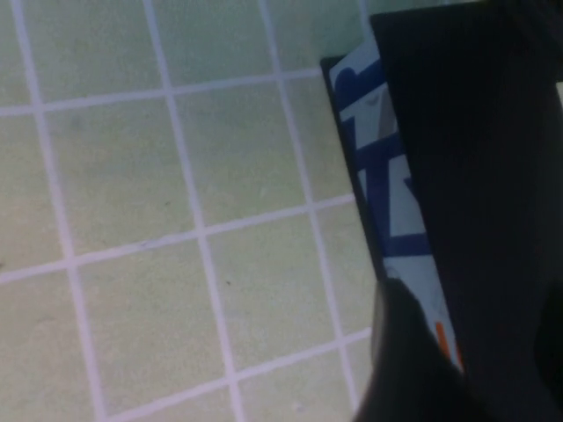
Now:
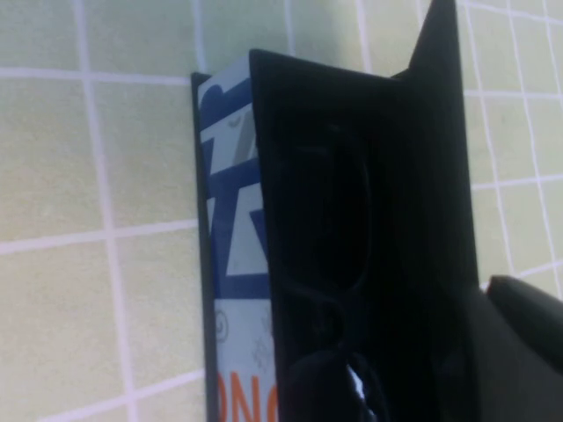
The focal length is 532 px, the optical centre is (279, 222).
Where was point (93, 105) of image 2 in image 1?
[286, 99]
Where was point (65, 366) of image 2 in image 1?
[289, 315]
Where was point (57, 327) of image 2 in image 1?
[280, 285]
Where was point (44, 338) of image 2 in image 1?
[272, 294]
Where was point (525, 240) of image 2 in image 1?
out of view
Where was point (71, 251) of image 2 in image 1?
[283, 224]
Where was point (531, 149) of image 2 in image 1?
out of view
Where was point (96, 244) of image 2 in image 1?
[300, 216]
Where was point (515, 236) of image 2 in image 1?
out of view
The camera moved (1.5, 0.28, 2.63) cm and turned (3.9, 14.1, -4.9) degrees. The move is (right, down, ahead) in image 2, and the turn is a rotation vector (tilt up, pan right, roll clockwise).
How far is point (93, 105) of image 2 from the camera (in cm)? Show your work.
In image 1: (286, 99)
Lens distortion: small
Corrected for the turn = (286, 99) rotated by (-3.9, -14.1, 4.9) degrees = (163, 130)
Disparity in x = 163 - 93 = 70 px
Pixels from centre = 163 - 279 = -116 px
Depth = (focal length * move right - pixels from centre * move ahead) / disparity = (532 * 1.5 - (-116) * 2.63) / 70 = (798 - (-305.08)) / 70 = 1103.08 / 70 = 15.8 cm
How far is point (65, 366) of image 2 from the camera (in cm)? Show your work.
In image 1: (289, 315)
Lens distortion: small
Corrected for the turn = (289, 315) rotated by (-3.9, -14.1, 4.9) degrees = (145, 351)
Disparity in x = 145 - 65 = 80 px
Pixels from centre = 145 - 279 = -134 px
Depth = (focal length * move right - pixels from centre * move ahead) / disparity = (532 * 1.5 - (-134) * 2.63) / 80 = (798 - (-352.42)) / 80 = 1150.42 / 80 = 14.4 cm
